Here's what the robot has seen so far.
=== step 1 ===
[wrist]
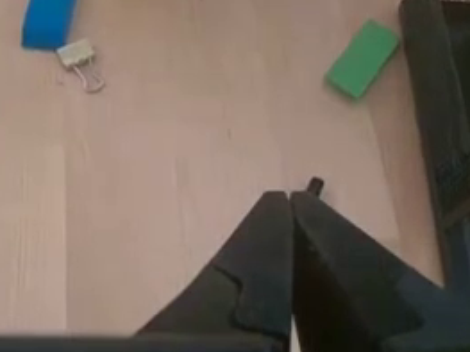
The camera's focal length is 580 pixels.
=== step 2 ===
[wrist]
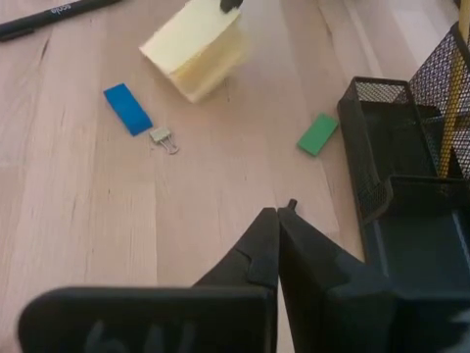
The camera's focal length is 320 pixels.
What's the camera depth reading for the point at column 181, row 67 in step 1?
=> The point at column 181, row 67 in step 1 is at a depth of 0.27 m.
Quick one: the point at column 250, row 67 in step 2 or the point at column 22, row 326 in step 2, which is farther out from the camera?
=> Looking at the point at column 22, row 326 in step 2 and the point at column 250, row 67 in step 2, the one further back is the point at column 250, row 67 in step 2.
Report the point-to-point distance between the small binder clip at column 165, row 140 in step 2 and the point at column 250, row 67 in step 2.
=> The actual distance between the small binder clip at column 165, row 140 in step 2 and the point at column 250, row 67 in step 2 is close to 0.12 m.
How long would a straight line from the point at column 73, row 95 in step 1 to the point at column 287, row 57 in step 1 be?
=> The straight-line distance between the point at column 73, row 95 in step 1 and the point at column 287, row 57 in step 1 is 0.10 m.
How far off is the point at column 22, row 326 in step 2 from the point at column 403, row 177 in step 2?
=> The point at column 403, row 177 in step 2 and the point at column 22, row 326 in step 2 are 0.23 m apart.
